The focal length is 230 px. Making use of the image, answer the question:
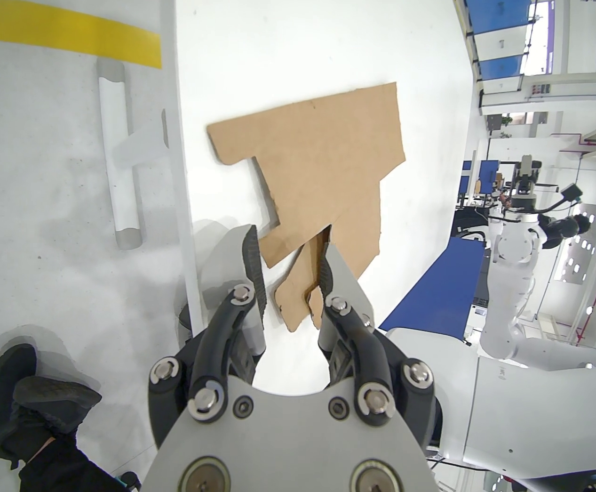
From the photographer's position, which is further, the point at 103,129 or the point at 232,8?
the point at 103,129

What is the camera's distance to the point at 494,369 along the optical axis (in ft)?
1.41

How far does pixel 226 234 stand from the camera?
11.0cm

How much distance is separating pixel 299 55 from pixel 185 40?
74mm

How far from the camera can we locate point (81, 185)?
526mm

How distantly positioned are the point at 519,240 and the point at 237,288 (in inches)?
31.32

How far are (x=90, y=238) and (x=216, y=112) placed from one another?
694 millimetres

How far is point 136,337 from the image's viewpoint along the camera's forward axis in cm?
69.1

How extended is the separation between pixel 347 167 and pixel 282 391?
19.1cm

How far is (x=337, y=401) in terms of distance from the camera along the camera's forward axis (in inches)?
2.37

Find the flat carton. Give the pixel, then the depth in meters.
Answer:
(321, 170), 0.162 meters

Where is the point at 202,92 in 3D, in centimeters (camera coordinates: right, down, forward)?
(-4.1, -6.7, 9.4)

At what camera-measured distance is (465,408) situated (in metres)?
0.39

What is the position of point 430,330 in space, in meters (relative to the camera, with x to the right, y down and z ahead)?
(0.719, 0.458, 1.210)

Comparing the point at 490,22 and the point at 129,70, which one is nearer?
the point at 129,70

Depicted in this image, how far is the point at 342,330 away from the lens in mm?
80

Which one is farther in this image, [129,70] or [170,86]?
[129,70]

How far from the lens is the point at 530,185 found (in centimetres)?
56.4
